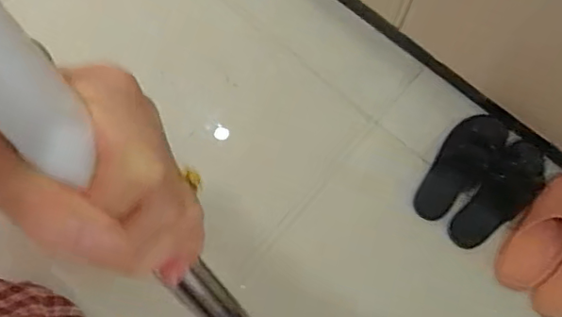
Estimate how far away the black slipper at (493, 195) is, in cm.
105.0
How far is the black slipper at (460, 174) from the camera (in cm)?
107.9
